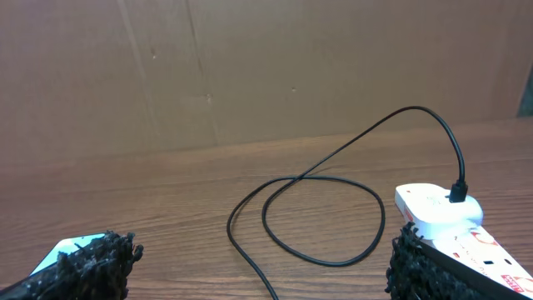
Measured along the approach axis, the fingertips are short of the white plug block located at (443, 219) by 5.9 inches.
The white plug block located at (443, 219) lies to the gripper's right.
